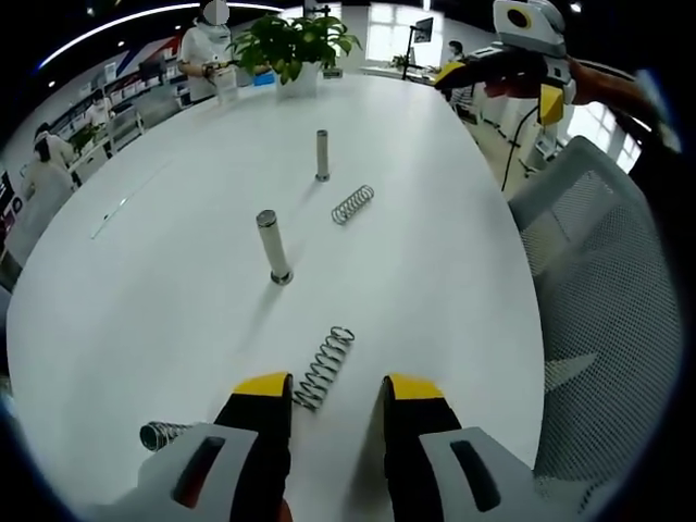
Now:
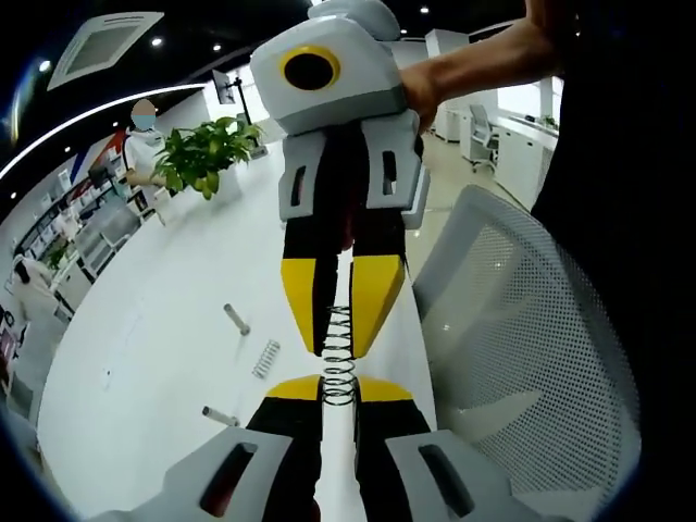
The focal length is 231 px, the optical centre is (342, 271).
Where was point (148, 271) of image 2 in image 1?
[192, 131]
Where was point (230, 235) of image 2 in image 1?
[303, 113]
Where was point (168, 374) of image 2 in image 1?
[187, 209]
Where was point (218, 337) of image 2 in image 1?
[279, 177]
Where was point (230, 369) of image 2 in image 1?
[290, 208]
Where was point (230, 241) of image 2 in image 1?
[303, 116]
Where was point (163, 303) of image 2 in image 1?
[206, 150]
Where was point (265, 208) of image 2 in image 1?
[346, 105]
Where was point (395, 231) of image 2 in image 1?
moved
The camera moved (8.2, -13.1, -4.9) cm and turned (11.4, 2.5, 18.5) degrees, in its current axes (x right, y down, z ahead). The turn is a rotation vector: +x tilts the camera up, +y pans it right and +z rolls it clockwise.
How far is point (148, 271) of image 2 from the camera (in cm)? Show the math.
Same point in image 1: (192, 131)
Lens distortion: too large to triangulate
Estimated depth: about 49.9 cm
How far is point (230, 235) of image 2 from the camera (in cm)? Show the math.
Same point in image 1: (303, 113)
Lens distortion: too large to triangulate
Estimated depth: about 53.8 cm
